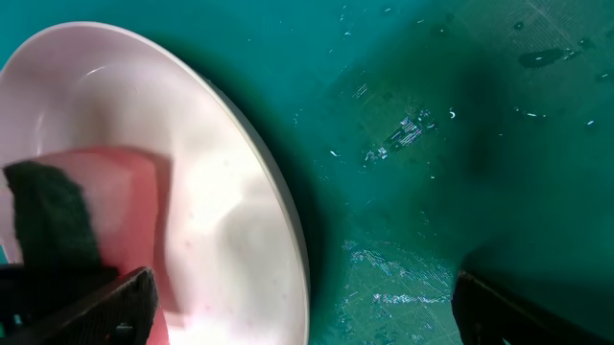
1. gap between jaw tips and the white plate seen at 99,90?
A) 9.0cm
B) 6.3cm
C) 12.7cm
C)
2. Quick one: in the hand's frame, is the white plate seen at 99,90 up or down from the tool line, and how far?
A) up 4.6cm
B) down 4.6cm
A)
